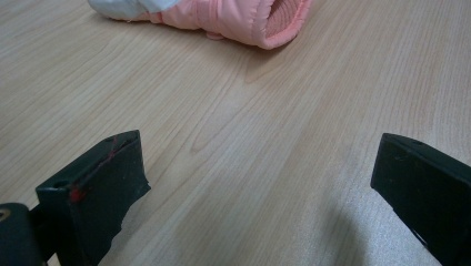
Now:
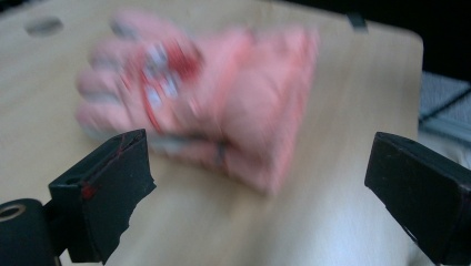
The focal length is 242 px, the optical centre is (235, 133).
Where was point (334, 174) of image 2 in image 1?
[378, 46]
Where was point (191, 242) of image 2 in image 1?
[202, 107]
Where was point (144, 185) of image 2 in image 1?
on the gripper
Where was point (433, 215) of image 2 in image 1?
on the gripper
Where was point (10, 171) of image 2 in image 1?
[23, 57]
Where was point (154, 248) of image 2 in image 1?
[161, 114]
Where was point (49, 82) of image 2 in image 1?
out of view
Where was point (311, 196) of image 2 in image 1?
[347, 66]
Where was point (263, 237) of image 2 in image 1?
[287, 103]
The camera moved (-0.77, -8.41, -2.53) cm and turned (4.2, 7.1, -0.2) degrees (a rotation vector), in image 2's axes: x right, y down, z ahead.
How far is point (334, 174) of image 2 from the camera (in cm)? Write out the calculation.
Same point in image 1: (378, 46)
Lens distortion: small
Corrected for the turn = (378, 46) rotated by (-4.2, -7.1, 0.2) degrees = (338, 71)
Parallax in y = 71 - 174 = -103 px
Pixels from centre = 71 - 133 = -62 px
Depth = (focal length * move down - pixels from centre * move ahead) / parallax = (242 * (-8.41) - (-62) * (-2.53)) / (-103) = (-2035.22 - 156.86) / (-103) = -2192.08 / (-103) = 21.3 cm
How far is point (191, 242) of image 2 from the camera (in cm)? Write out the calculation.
Same point in image 1: (202, 107)
Lens distortion: small
Corrected for the turn = (202, 107) rotated by (-4.2, -7.1, 0.2) degrees = (171, 124)
Parallax in y = 124 - 242 = -118 px
Pixels from centre = 124 - 133 = -9 px
Depth = (focal length * move down - pixels from centre * move ahead) / parallax = (242 * (-8.41) - (-9) * (-2.53)) / (-118) = (-2035.22 - 22.77) / (-118) = -2057.99 / (-118) = 17.4 cm
